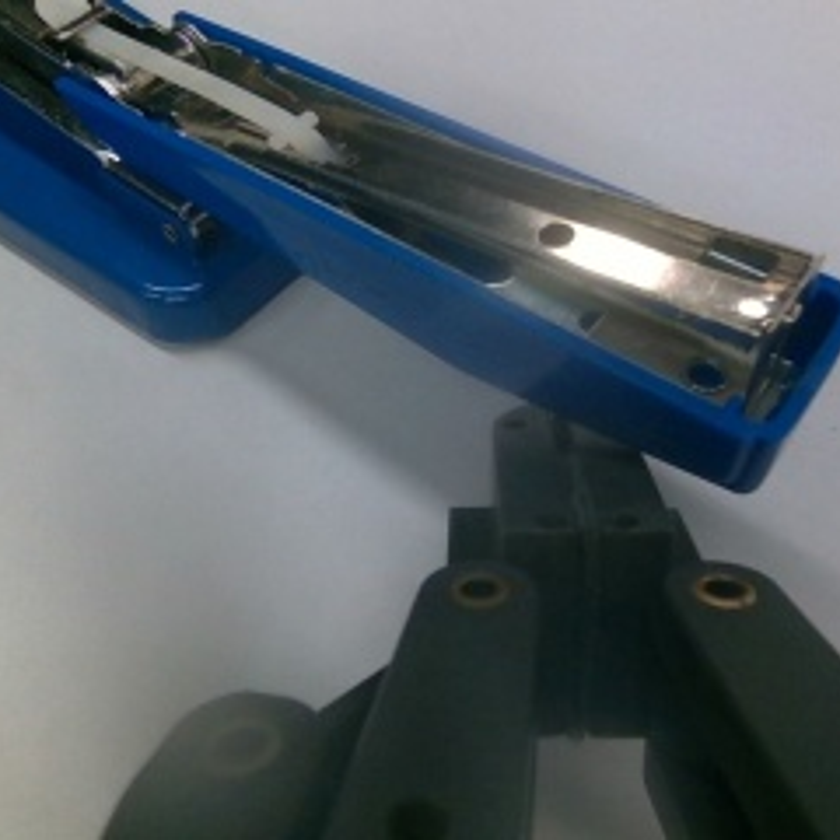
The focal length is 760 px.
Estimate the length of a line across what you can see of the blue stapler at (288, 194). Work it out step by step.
True span ≈ 4.3 cm
Edge pixels: (239, 323), (335, 75)
Span in pixels = √((335 - 239)² + (323 - 75)²) = 266 px
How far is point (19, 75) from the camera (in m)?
0.126
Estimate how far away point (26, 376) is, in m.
0.122
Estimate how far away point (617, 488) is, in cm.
8.2
